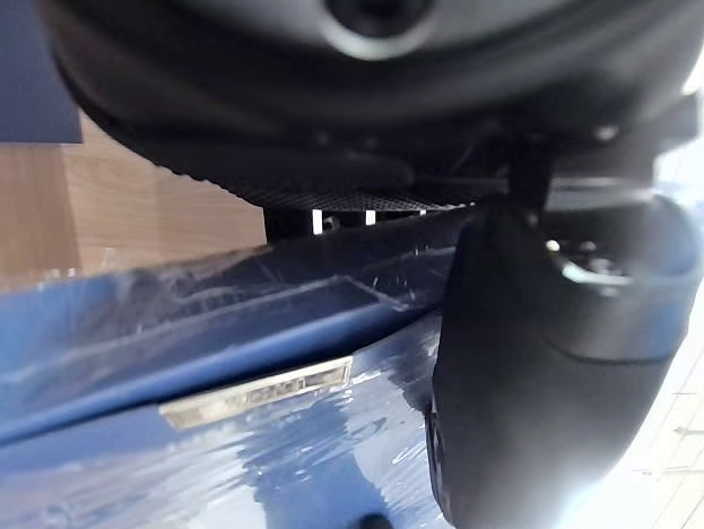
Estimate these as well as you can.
- the folder seen at (216, 447)-the spot at pixel (505, 71) closer to camera: The spot at pixel (505, 71).
- nearest to cam (the spot at pixel (133, 452)|the spot at pixel (613, 231)): The spot at pixel (613, 231).
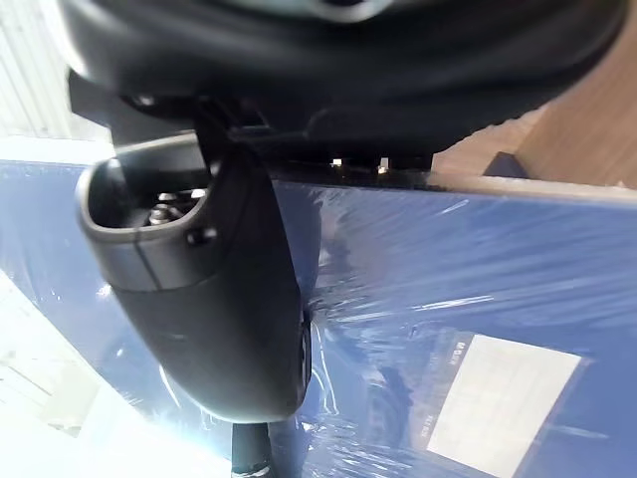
- the spot at pixel (473, 338)-the folder seen at (498, 279) closer to camera: The folder seen at (498, 279).
- nearest to cam (the spot at pixel (526, 430)|the spot at pixel (339, 144)): The spot at pixel (339, 144).
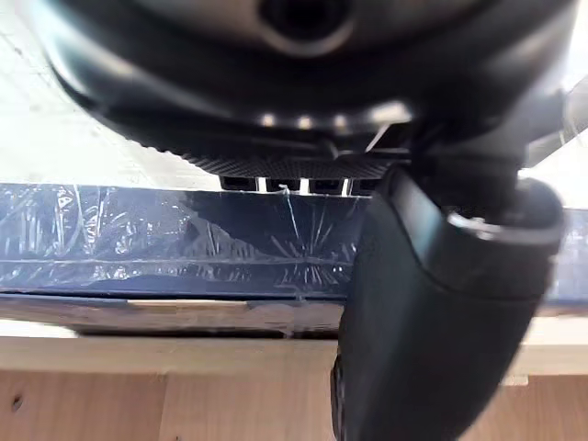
- the folder seen at (139, 240)-the spot at pixel (543, 218) closer to camera: The spot at pixel (543, 218).
- nearest to cam (the spot at pixel (66, 304)|the spot at pixel (541, 25)): The spot at pixel (541, 25).
